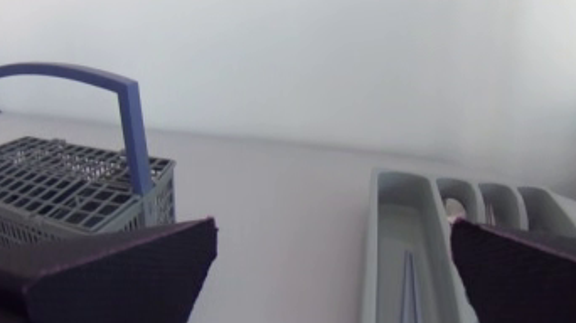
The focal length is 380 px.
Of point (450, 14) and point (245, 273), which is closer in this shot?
point (245, 273)

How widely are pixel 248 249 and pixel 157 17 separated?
57.9 centimetres

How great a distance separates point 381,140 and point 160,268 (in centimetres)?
76.6

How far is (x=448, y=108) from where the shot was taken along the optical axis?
76.5 centimetres

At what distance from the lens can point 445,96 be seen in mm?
756

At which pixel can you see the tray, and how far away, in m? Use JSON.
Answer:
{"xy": [388, 211], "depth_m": 0.541}

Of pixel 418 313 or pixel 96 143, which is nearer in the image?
pixel 418 313

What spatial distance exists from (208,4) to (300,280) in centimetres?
60.1

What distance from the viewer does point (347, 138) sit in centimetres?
81.2

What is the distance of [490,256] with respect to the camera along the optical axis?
0.251 ft

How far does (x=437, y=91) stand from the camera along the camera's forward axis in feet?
2.48

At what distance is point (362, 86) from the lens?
769 mm

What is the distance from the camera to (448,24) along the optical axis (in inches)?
27.66

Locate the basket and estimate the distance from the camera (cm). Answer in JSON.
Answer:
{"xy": [59, 184], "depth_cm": 28.7}

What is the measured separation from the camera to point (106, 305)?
0.192 feet

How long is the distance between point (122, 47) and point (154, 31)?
0.09m

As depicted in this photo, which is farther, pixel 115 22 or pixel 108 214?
pixel 115 22

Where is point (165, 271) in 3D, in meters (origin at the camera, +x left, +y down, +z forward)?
(0.027, 0.024, 0.079)

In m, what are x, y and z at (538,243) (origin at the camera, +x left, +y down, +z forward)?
(-0.048, 0.017, 0.062)
